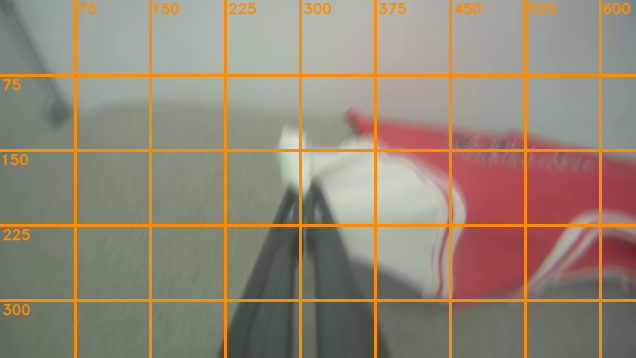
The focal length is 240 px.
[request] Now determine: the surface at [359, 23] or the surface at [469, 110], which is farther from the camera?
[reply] The surface at [469, 110].
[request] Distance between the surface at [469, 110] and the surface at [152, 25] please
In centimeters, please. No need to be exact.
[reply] 70 centimetres.
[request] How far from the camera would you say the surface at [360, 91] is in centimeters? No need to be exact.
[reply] 54 centimetres.
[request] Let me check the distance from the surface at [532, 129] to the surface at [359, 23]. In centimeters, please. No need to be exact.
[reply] 51 centimetres.
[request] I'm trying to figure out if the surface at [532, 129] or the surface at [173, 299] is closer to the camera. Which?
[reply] The surface at [173, 299].
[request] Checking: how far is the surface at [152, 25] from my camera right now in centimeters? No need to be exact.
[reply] 46 centimetres.
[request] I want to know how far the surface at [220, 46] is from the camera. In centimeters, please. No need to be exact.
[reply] 48 centimetres.
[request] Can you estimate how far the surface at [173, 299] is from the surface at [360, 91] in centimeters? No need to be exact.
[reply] 50 centimetres.
